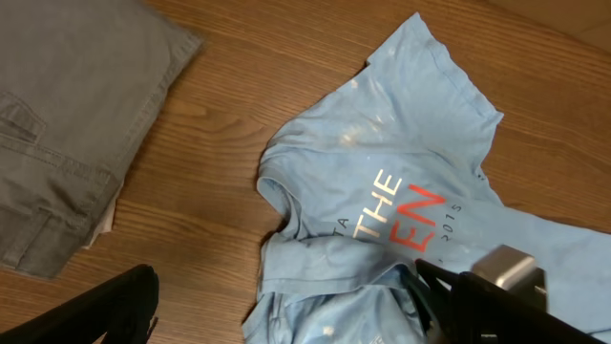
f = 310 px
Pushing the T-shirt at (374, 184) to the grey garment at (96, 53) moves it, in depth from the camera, closer
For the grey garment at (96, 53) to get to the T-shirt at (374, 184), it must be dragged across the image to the right.
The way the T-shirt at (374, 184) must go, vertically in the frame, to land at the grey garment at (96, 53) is up.
